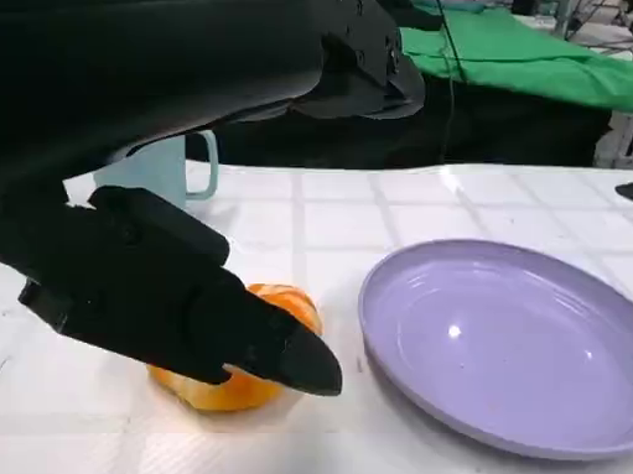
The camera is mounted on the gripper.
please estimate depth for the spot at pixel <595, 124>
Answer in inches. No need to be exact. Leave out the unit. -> 31
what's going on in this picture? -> a black robot gripper is reaching over an orange, rounded item on a white table, with a purple plate beside it and a light blue mug behind.
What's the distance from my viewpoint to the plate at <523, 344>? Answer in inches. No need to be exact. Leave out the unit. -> 13
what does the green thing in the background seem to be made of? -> it looks like it's made of fabric.
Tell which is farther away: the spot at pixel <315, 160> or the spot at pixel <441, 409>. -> spot at pixel <315, 160>
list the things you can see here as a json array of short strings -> ["black robot gripper", "orange food-like item", "plate", "mug", "white tiled-pattern tabletop", "green cloth"]
